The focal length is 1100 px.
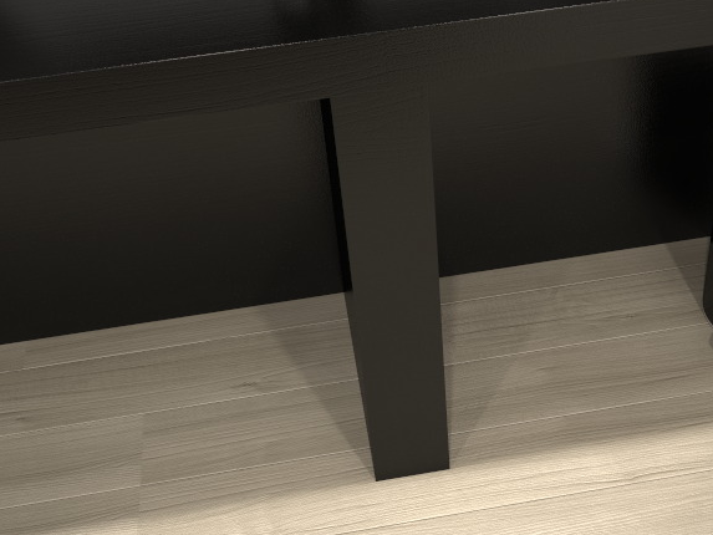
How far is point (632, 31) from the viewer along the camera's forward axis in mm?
1365

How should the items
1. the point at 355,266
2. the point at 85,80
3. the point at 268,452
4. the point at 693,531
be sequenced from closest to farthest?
the point at 85,80 → the point at 355,266 → the point at 693,531 → the point at 268,452

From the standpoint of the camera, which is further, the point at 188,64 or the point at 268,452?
the point at 268,452

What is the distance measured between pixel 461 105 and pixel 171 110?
29.5 inches

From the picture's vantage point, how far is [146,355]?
215 centimetres

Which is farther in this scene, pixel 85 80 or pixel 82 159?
pixel 82 159

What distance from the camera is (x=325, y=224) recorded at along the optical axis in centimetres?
211

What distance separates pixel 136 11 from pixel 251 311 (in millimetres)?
907

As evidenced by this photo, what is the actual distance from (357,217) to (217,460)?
0.64 m

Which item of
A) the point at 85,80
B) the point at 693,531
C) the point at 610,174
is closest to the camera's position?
the point at 85,80

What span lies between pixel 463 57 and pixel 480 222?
82 centimetres

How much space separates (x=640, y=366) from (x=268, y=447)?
0.68 meters

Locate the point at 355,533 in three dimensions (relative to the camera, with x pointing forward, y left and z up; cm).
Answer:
(181, 0, -42)

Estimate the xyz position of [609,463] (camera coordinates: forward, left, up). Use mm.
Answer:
(1864, -421, -324)

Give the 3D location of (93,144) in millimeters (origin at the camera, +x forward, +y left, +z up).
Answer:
(1935, 459, 215)

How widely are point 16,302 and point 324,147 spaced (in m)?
0.67

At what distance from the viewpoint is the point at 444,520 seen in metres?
1.81

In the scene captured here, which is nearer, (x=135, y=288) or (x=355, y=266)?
(x=355, y=266)

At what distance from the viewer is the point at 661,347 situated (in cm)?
204

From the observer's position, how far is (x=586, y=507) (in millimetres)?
1804

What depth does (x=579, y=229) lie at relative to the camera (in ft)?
7.23

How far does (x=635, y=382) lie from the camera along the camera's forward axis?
6.53ft

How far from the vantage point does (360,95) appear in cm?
138
